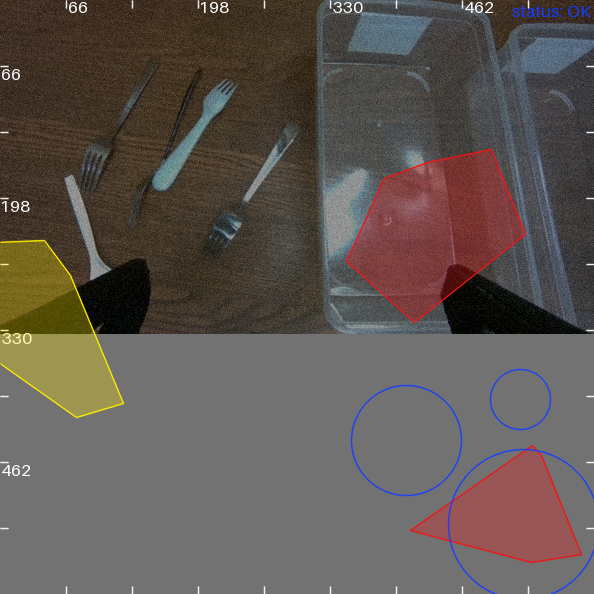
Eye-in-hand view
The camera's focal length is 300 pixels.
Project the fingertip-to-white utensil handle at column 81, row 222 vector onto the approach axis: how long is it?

Approximately 19.3 cm

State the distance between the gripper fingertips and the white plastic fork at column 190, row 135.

Approximately 30.0 cm

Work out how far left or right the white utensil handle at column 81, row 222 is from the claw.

Left 23.4 cm

